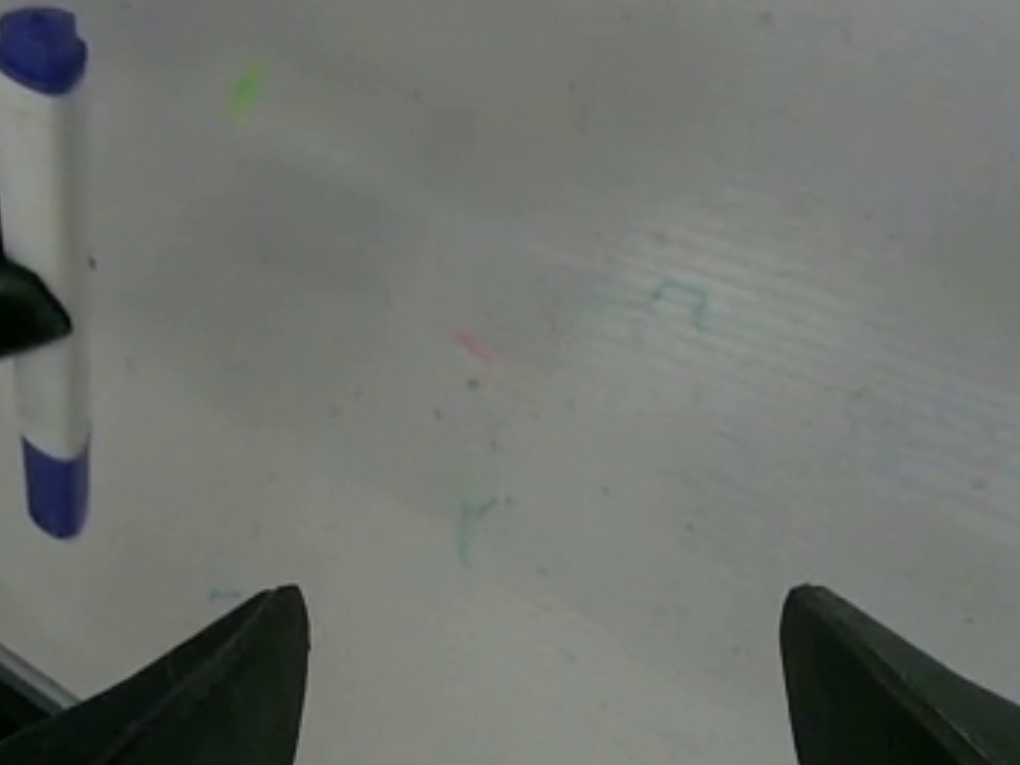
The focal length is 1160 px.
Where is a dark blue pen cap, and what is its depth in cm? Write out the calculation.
Pixel: (39, 48)
Edges: (31, 88), (47, 7)
Span in the image = √((47 − 31)² + (88 − 7)²) = 83 px
Physical span ≈ 1.1 cm
Depth = focal length × physical span ÷ span in the image = 1160 × 1.1 ÷ 83 = 15.4 cm
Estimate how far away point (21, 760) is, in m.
0.088
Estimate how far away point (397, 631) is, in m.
0.337
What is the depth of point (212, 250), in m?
0.338
